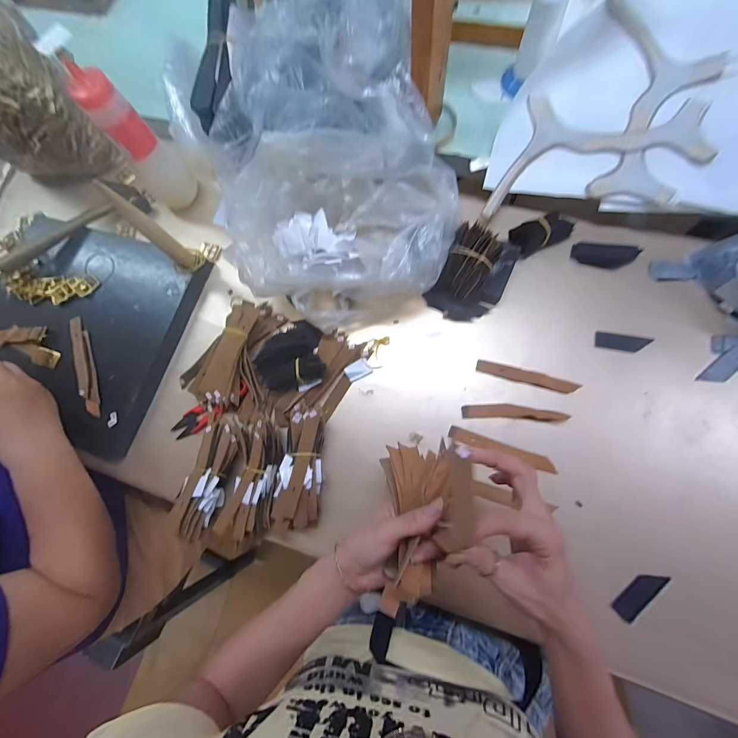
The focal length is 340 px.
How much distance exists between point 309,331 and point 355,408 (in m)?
0.121

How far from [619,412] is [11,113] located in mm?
881

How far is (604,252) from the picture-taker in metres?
0.451

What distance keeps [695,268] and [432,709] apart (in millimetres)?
557

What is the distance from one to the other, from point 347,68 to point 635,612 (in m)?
0.655

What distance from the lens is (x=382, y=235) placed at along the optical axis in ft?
1.472

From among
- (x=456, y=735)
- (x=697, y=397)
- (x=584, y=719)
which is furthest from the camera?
(x=697, y=397)

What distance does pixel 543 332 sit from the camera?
0.449 meters

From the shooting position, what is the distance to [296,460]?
0.400 metres

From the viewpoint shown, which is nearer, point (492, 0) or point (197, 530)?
point (197, 530)

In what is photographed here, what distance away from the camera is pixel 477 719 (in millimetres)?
243

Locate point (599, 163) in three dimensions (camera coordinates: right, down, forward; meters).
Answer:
(0.300, -0.267, 0.447)

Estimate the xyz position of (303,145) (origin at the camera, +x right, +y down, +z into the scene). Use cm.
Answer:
(-7.4, -25.3, 38.8)

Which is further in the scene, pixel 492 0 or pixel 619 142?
pixel 492 0

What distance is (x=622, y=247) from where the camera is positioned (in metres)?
0.444

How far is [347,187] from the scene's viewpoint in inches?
18.01

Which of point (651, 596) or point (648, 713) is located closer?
point (651, 596)

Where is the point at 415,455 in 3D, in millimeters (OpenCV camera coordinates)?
(47, 88, 348)

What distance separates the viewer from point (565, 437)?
1.350 feet

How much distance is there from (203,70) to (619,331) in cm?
63.7

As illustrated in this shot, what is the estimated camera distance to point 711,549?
0.379 m

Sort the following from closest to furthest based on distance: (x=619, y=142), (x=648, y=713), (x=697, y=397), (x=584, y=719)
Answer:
(x=584, y=719), (x=697, y=397), (x=619, y=142), (x=648, y=713)

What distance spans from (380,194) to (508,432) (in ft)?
1.091
